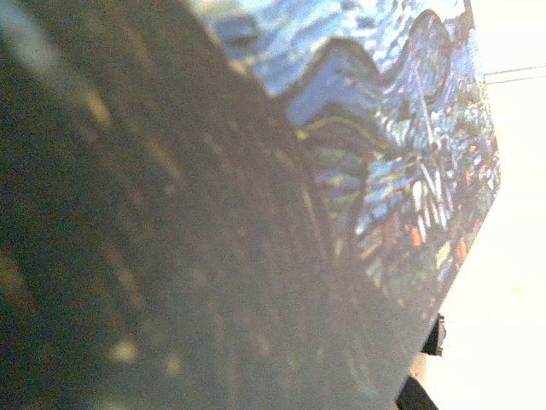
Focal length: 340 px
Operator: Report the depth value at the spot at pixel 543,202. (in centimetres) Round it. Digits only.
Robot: 60
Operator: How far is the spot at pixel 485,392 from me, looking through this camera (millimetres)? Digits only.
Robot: 574
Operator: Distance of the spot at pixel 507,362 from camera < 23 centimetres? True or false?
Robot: false
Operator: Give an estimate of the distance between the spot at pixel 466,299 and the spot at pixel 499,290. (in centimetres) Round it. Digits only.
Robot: 6
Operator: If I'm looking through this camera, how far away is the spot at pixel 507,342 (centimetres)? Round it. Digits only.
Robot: 58
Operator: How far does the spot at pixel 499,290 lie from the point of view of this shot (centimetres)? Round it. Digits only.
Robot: 60
